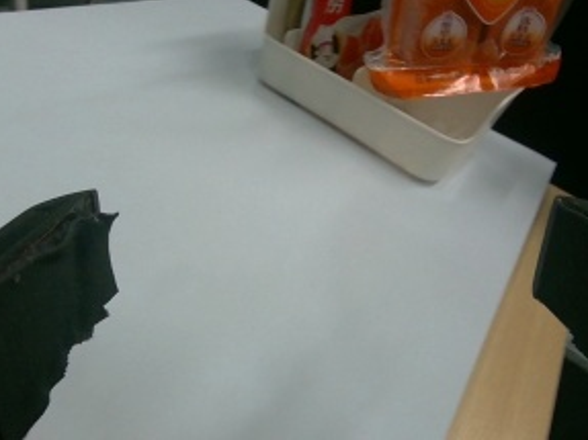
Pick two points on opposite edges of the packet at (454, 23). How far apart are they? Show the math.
Real size ≈ 13.4 cm
Endpoints: (384, 23), (556, 23)
Size in pixels = 556 − 384 = 172 px
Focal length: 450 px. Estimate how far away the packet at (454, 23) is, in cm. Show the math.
Depth = focal length × real size / size in pixels = 450 × 13.4 / 172 = 35.1 cm
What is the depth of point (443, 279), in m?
0.305
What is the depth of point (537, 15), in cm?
33.5
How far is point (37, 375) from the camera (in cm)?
6.7
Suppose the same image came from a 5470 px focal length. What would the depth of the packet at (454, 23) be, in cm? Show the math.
Depth = focal length × real size / size in pixels = 5470 × 13.4 / 172 = 426.2 cm
